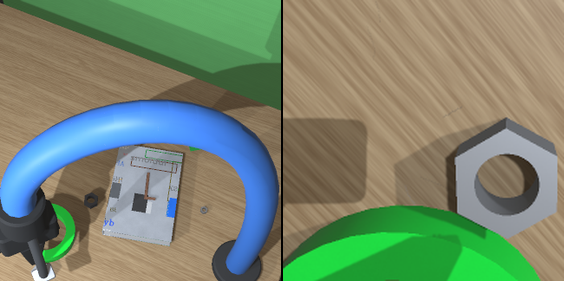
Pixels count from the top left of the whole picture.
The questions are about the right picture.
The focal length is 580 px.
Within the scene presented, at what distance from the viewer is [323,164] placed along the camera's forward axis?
0.683 feet

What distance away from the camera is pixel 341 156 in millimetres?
207

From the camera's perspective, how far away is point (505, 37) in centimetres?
18.9

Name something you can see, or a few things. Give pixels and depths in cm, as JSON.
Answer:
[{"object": "nut", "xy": [498, 207], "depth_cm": 19.2}]

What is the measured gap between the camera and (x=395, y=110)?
0.200 meters

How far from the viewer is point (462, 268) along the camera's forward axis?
18.5cm

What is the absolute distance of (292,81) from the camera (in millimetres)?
202

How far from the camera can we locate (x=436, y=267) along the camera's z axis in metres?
0.186
